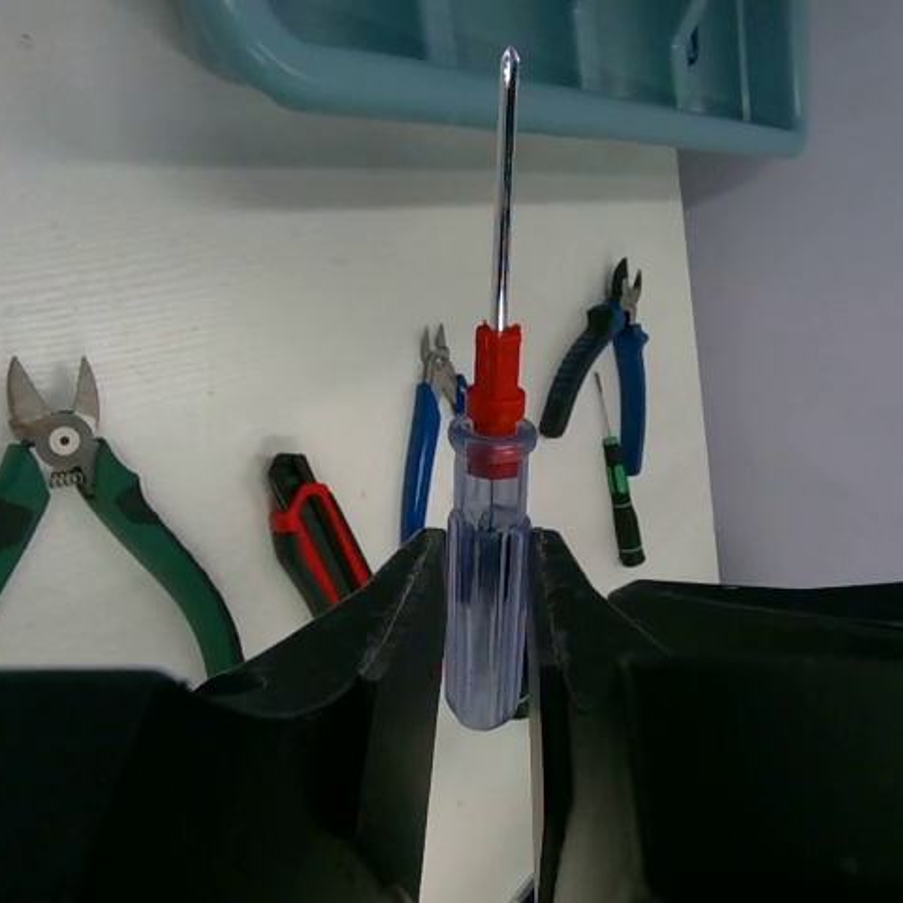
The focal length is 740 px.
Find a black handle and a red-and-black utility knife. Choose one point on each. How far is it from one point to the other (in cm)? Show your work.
Black handle: pixel (606, 318), depth ~ 49.0 cm
Red-and-black utility knife: pixel (318, 554), depth ~ 31.3 cm
Difference in the image plane ~ 19.9 cm
Depth difference = 49.0 - 31.3 = 17.7 cm
Total distance = sqrt(difference in the image plane**2 + depth difference**2) = sqrt(19.9**2 + 17.7**2) = 26.6 cm
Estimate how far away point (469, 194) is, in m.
0.401
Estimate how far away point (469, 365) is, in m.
0.406
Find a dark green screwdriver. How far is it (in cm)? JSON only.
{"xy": [627, 535], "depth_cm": 53.2}
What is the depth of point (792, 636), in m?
0.155
